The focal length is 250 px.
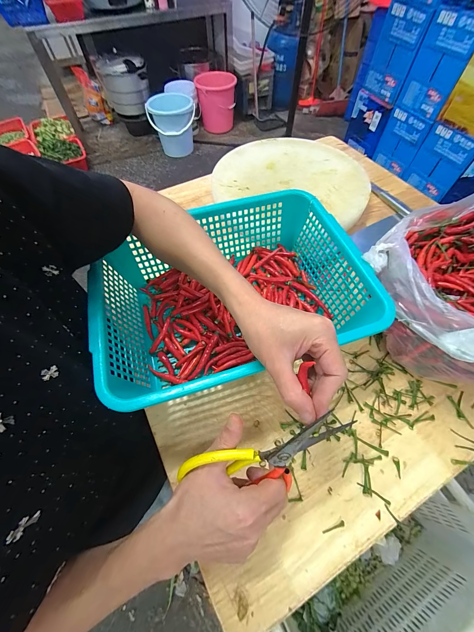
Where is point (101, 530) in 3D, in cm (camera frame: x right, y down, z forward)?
(-16.8, 26.7, 30.7)

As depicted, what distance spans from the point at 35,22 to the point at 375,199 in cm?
242.6

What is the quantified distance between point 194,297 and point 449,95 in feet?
4.34

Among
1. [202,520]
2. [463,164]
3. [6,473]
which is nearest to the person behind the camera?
[6,473]

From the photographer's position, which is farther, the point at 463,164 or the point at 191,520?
the point at 463,164

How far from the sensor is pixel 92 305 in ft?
1.06

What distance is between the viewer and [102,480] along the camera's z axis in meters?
0.31

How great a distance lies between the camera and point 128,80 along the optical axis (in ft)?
6.20

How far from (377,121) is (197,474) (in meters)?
1.67

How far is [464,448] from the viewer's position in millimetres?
341

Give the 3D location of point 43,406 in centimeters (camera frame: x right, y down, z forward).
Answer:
(-19.1, 8.9, 24.4)

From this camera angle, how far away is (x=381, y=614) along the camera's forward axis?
704mm

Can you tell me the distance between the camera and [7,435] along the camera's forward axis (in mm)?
200

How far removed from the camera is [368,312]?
35.4 cm

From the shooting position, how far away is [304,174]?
59.9 cm

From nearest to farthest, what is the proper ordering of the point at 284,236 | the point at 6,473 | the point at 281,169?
1. the point at 6,473
2. the point at 284,236
3. the point at 281,169

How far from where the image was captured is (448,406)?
1.210ft

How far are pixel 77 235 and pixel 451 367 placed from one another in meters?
0.49

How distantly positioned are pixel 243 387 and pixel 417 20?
1532mm

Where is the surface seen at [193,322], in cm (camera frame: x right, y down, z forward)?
(-7.4, 1.1, 42.2)

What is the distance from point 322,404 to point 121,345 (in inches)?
10.73

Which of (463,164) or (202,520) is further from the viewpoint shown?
(463,164)

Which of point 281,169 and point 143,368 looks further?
point 281,169
